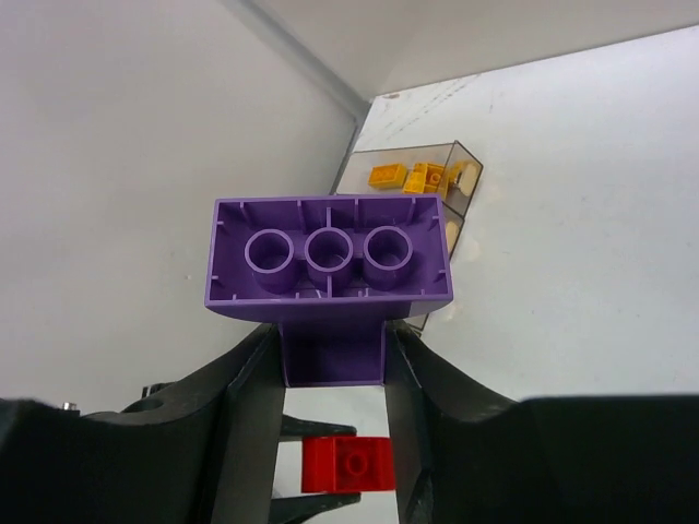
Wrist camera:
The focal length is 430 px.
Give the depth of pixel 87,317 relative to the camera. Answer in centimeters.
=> 66.9 cm.
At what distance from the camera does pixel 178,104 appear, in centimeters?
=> 70.0 cm.
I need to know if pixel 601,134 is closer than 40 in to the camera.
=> Yep.
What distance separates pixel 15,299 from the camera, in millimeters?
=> 607 mm.
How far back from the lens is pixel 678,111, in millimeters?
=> 418 mm.
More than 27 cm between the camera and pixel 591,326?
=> Yep.
